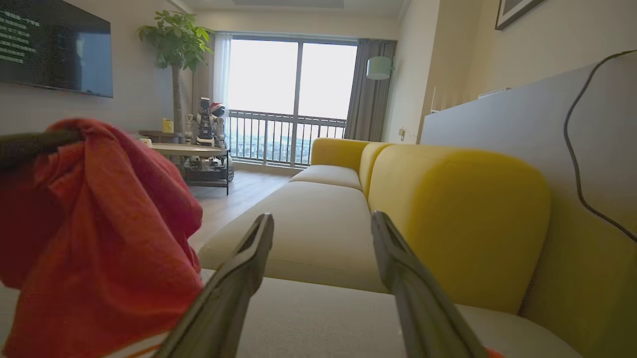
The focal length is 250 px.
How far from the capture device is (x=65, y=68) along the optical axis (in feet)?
6.43

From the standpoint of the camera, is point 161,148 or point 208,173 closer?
point 161,148

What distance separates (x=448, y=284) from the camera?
1.886 ft

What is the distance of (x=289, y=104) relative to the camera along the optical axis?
3.81 m

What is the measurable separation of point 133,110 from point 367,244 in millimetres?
3148

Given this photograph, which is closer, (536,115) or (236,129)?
(536,115)

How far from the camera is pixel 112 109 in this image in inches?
98.88

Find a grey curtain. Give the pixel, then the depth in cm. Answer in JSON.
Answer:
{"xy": [371, 89], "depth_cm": 344.9}

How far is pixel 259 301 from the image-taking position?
0.44m

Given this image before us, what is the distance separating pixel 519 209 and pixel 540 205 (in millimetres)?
40

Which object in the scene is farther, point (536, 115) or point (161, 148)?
point (161, 148)

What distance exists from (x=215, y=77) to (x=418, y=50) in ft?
9.88

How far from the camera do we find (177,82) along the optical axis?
10.461ft

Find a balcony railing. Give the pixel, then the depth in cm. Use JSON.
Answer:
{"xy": [283, 134], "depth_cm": 388.3}

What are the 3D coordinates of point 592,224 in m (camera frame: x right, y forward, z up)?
(0.512, 0.442, -0.086)

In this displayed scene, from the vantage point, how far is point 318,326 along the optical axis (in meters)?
0.39

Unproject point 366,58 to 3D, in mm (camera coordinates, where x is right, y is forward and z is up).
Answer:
(655, 3405, 1644)

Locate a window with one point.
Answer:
(293, 94)

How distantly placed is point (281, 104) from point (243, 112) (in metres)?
0.63

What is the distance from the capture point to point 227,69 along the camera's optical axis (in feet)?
12.46

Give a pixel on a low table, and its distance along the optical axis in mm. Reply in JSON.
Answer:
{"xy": [184, 149], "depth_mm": 2125}

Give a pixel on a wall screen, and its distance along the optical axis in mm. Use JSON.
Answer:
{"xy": [50, 49], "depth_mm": 1827}

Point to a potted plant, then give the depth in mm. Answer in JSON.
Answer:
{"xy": [174, 45], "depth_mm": 2910}
